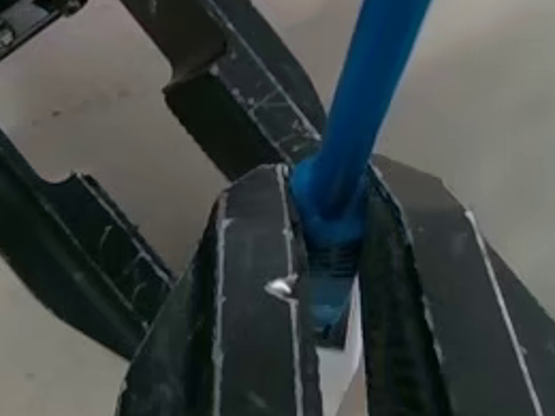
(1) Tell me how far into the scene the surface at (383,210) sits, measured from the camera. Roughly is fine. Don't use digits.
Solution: Eight centimetres
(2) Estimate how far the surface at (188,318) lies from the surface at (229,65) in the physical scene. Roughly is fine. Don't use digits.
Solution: Seven centimetres
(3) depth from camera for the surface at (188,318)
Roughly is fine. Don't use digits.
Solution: Seven centimetres
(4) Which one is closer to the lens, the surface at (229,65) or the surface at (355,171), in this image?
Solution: The surface at (355,171)
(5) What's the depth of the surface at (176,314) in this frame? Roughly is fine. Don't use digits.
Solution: Seven centimetres
